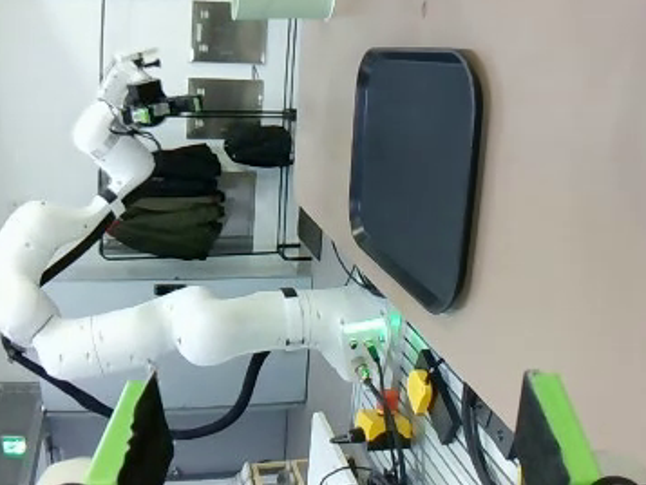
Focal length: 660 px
1. Which is at a greater distance from the camera, point [444, 464] or point [4, 480]?
point [4, 480]
2. Which object, point [350, 399] or point [464, 69], has more distance to the camera?
point [350, 399]
3. Please report the distance between the lens and point [485, 315].
0.58 m
